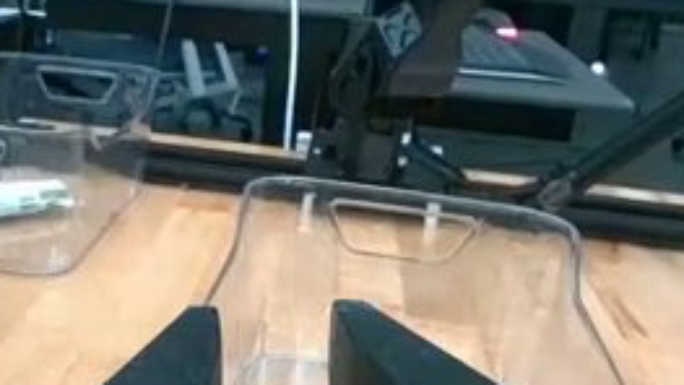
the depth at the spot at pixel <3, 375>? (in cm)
43.3

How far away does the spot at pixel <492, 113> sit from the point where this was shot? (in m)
1.090

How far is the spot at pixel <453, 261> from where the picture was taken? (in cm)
54.1

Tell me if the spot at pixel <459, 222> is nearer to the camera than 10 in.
no

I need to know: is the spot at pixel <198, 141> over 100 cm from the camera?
no

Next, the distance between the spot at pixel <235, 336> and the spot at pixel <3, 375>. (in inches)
5.1

